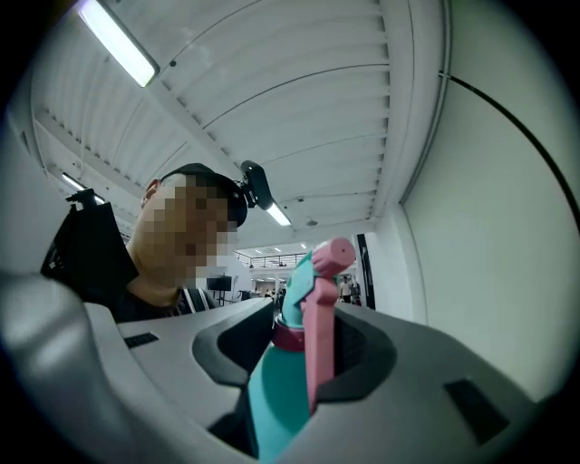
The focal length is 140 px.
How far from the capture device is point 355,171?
1.75 metres

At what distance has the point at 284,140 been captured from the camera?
135.8cm

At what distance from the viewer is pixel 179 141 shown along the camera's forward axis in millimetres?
1191

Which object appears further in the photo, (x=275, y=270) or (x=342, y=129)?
(x=275, y=270)

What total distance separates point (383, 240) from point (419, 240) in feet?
3.15

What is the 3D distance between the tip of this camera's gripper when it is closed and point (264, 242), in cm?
372.7

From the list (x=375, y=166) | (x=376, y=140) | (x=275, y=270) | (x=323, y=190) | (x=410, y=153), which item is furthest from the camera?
(x=275, y=270)

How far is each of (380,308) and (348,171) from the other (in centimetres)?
319.9

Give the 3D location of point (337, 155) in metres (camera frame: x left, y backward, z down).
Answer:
(-0.549, -1.530, -0.943)

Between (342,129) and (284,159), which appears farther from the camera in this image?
(284,159)

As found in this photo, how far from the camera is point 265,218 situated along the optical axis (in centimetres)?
301.1

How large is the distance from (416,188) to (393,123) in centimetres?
84.2

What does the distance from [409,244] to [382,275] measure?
4.229 ft

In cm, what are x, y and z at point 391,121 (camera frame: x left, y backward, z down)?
(-101.7, -99.3, -112.8)

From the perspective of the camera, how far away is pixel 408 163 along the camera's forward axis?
118.7cm

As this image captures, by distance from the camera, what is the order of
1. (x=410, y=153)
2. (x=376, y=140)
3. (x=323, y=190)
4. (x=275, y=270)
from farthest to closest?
(x=275, y=270), (x=323, y=190), (x=376, y=140), (x=410, y=153)

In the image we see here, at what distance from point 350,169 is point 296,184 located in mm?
812

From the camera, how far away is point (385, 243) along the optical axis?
2.31 meters

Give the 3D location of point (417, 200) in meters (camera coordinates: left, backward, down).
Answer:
(-1.582, -1.365, -0.386)

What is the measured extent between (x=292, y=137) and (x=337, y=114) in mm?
530

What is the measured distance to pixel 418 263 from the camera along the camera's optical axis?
1433 millimetres

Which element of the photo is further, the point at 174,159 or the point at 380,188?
the point at 380,188

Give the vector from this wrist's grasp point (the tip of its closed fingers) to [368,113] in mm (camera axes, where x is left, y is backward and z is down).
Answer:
(-757, -903, -1230)

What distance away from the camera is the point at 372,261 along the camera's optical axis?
3.38 metres

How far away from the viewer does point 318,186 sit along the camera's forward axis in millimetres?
2051

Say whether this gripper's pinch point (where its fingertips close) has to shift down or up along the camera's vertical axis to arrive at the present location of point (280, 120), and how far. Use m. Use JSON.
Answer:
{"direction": "up", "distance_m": 1.157}

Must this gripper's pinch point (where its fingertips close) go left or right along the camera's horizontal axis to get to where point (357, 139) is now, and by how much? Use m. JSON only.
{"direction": "right", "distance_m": 0.737}
